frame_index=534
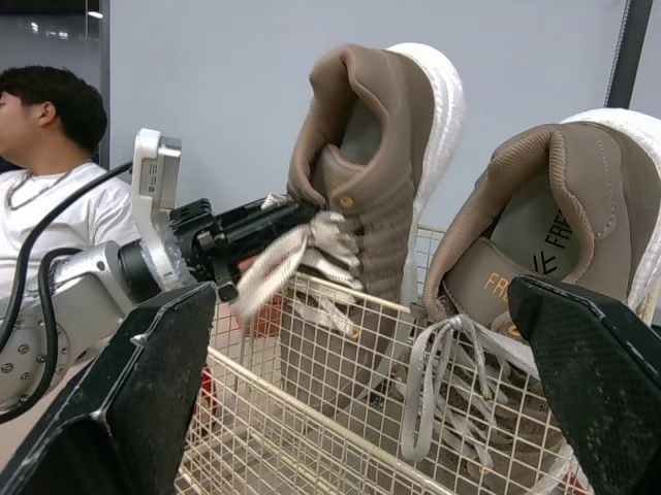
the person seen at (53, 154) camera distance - 89.8 centimetres
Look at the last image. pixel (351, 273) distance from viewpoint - 24.7 centimetres
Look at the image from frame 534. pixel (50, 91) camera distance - 88.2 centimetres
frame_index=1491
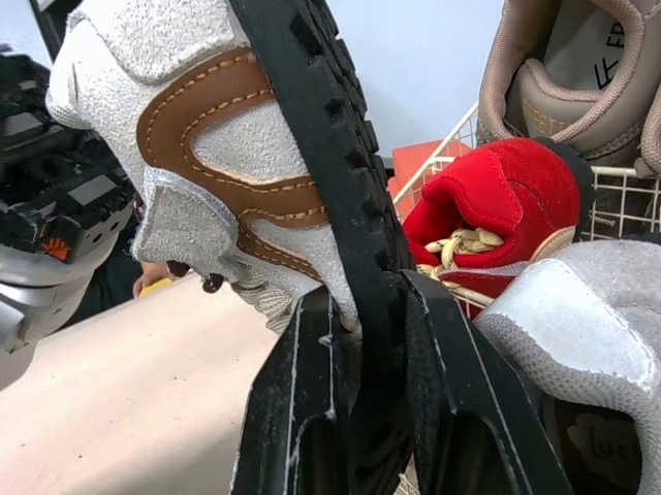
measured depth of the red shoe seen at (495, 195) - 15.9 centimetres
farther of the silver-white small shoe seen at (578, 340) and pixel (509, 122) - pixel (509, 122)
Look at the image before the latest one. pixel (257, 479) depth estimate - 32.3 centimetres
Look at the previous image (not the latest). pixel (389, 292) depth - 24.9 centimetres
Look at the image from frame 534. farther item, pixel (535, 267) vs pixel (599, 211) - pixel (535, 267)
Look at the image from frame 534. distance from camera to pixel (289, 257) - 24.7 centimetres
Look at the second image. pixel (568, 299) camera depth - 8.2 centimetres
